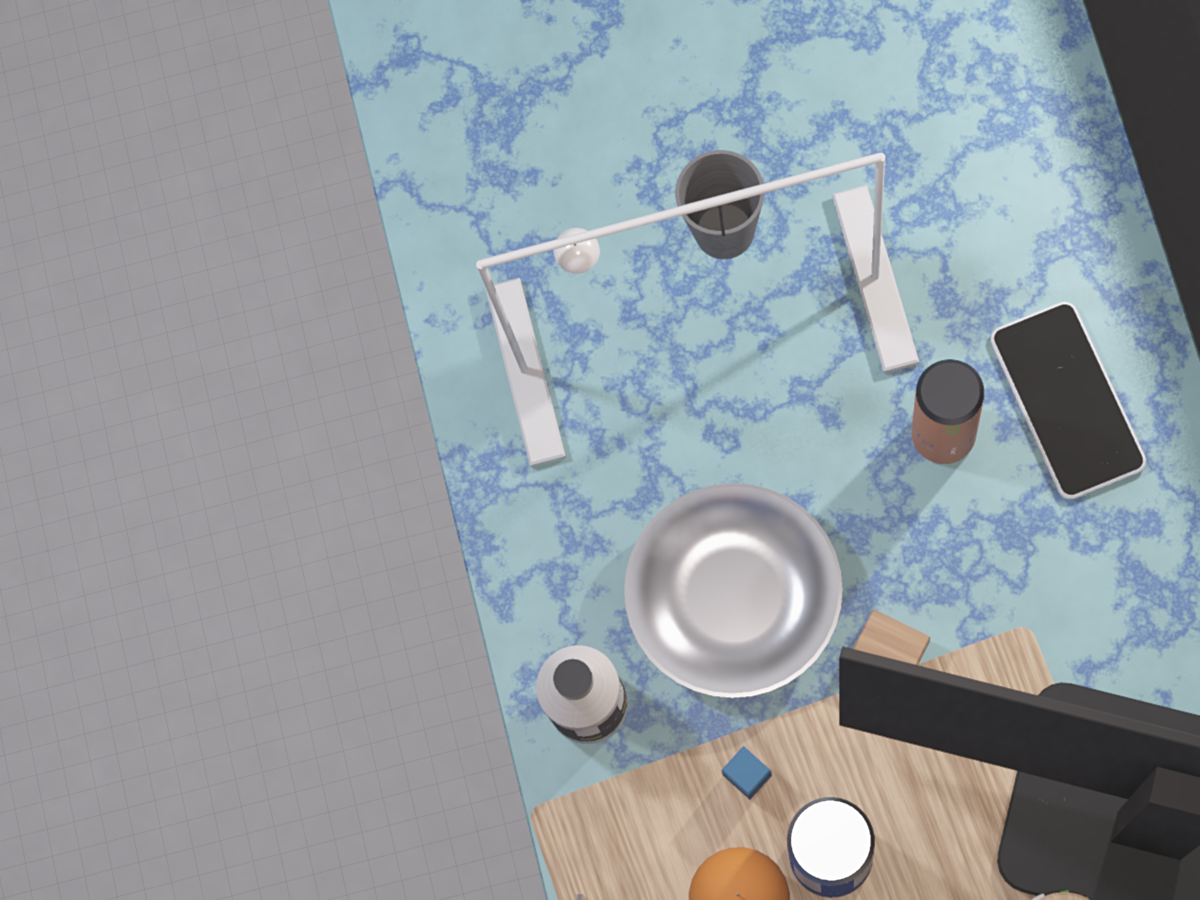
**Give the depth of the block at (746, 772) relative to the camera. Use m. Number only.**
2.10

**Out of pixel (19, 404) and pixel (747, 462), which one is the farther away?**
pixel (19, 404)

**How far into the scene is pixel (759, 322), counting from the camera? Use m. Number only.**
2.23

**How far away does the ball at (577, 254) sit from the point where this was shot? Use m. Number only.**
1.96

**distance from camera to the cup at (714, 182)? Use m. Number only.**
2.08

**Distance of the ball at (577, 254) relative to the cup at (714, 182)? Use m. Number only.**
0.17

